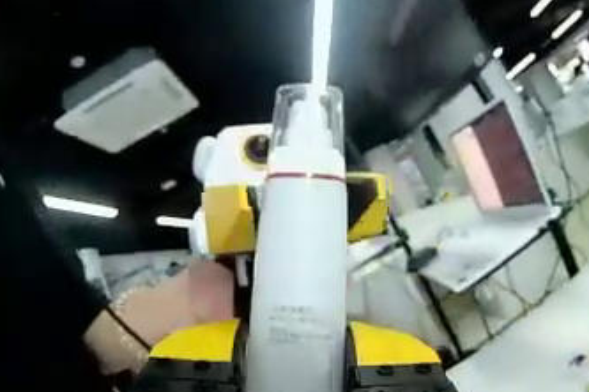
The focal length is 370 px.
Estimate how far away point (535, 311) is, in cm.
52.8
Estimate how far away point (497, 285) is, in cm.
181.8
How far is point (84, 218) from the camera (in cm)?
495.1
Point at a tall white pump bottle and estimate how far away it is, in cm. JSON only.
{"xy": [298, 329], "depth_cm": 9.4}
